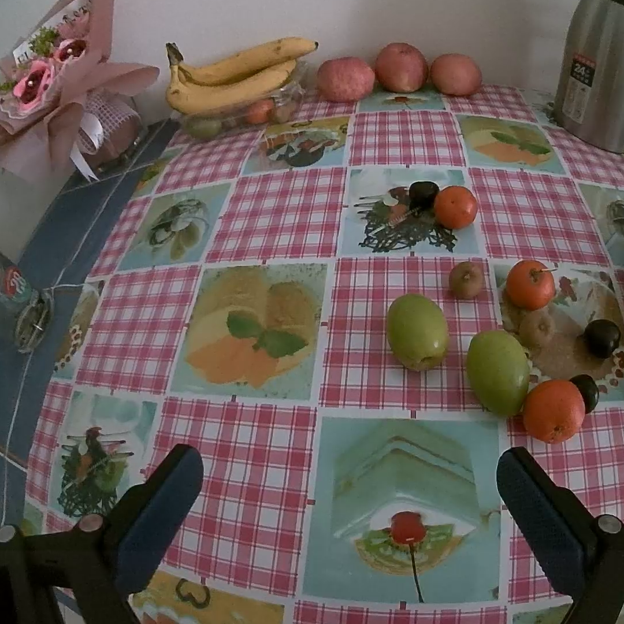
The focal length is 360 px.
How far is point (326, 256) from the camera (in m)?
0.286
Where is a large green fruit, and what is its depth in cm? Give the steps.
Position in the image: (416, 325)
Edges: (417, 294), (417, 370)
Size in the image = 370 − 294 = 76 px
True size ≈ 4.8 cm
Distance = focal length × true size / size in the image = 360 × 4.8 / 76 = 22.7 cm
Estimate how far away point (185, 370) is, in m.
0.254
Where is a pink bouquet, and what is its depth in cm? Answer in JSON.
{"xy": [92, 127], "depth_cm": 33.2}
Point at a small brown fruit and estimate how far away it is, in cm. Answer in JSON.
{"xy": [467, 281], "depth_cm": 23.3}
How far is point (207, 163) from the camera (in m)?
0.380
